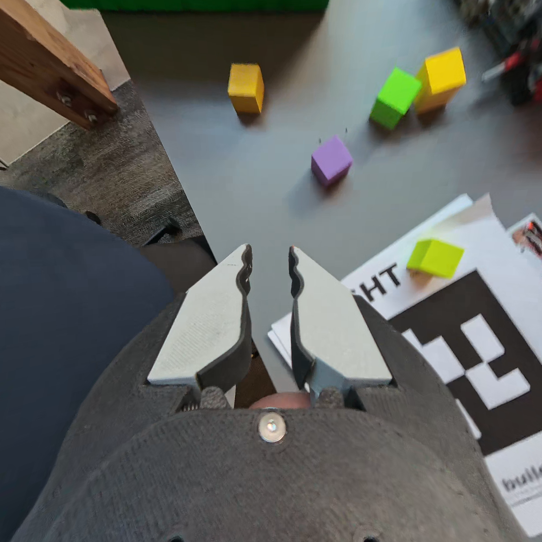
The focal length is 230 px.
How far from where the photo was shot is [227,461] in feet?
0.147

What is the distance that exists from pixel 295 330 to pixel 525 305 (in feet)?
0.791

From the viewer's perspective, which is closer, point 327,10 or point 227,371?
point 227,371

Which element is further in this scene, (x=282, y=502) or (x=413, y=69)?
(x=413, y=69)

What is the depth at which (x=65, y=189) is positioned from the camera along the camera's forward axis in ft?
3.416

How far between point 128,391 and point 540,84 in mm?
321

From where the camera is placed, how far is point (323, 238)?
0.219 metres

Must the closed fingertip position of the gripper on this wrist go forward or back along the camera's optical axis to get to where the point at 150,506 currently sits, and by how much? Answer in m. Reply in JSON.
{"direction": "back", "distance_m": 0.113}

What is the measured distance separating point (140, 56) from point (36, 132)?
130.8cm

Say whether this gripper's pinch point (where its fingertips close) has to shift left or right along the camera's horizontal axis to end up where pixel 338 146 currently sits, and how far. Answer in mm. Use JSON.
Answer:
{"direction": "right", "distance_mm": 57}

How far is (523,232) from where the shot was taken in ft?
0.636

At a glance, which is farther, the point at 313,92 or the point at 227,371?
the point at 313,92

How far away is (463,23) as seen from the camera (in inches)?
7.56

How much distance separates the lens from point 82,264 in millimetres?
166

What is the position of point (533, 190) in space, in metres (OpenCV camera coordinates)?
(0.221, -0.068, 0.191)

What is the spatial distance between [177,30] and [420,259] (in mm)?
319

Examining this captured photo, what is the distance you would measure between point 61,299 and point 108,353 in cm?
4.4

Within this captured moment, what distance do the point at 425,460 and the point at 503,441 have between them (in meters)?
0.265

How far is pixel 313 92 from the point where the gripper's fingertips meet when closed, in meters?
0.169

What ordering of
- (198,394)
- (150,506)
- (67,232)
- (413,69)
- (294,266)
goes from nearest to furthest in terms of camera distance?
(150,506) < (198,394) < (294,266) < (67,232) < (413,69)

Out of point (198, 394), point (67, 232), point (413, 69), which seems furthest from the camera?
point (413, 69)

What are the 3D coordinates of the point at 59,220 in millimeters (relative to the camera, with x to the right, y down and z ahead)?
(-162, -39, 174)

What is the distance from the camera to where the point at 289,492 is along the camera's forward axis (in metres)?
0.041

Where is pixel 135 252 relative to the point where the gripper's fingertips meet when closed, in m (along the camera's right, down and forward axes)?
(-0.132, -0.004, 0.070)

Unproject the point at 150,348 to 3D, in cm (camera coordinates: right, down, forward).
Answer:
(-3.8, 2.4, 7.1)

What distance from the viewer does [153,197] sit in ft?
3.225

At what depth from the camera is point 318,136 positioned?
214mm
